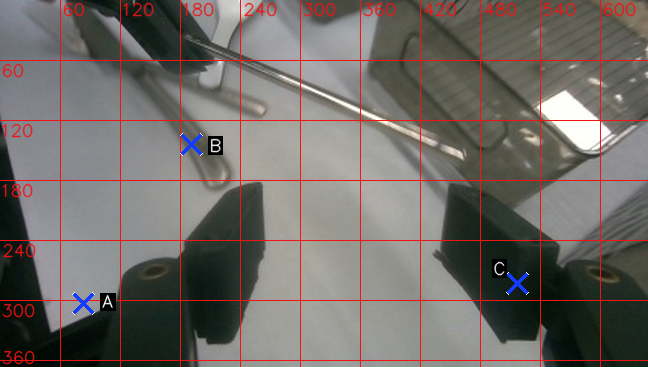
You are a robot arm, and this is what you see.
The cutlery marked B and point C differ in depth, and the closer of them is point C.
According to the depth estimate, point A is 17.8 centimetres from the camera.
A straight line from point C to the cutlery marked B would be 20.5 centimetres long.
